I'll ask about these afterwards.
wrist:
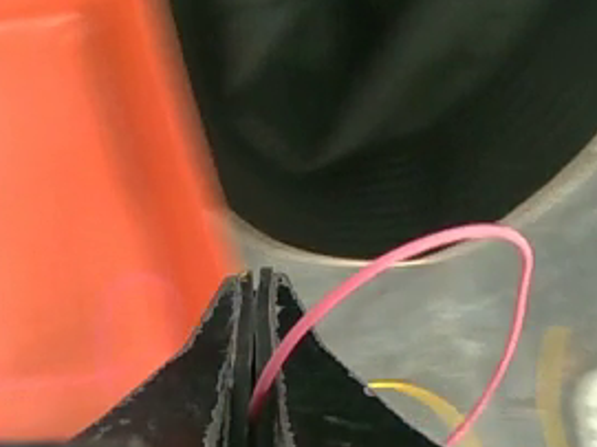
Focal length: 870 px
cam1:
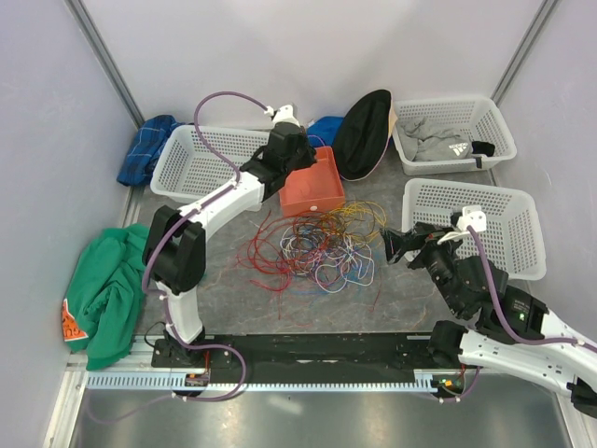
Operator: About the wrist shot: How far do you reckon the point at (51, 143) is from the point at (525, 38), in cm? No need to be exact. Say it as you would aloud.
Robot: nineteen centimetres
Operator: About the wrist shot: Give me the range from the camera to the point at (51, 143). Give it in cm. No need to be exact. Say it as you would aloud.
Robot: thirty-three centimetres
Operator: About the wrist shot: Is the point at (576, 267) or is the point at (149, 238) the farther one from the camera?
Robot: the point at (576, 267)
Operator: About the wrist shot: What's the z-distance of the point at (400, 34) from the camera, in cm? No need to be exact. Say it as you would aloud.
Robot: thirty-three centimetres
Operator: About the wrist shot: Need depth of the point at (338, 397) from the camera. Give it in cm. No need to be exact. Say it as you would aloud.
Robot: nine centimetres
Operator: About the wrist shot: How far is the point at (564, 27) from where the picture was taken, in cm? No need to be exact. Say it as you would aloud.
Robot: thirty-two centimetres
